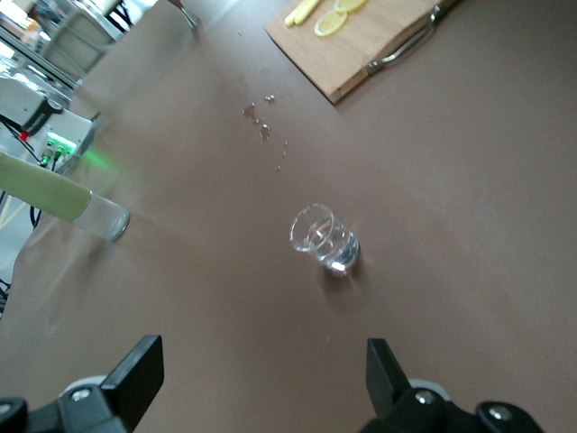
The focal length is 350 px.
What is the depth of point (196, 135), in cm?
68.3
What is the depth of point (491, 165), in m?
0.317
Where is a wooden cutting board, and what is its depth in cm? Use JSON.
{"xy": [380, 37], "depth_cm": 46.6}
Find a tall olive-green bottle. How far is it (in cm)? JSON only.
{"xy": [54, 194], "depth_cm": 59.3}
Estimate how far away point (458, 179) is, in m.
0.330
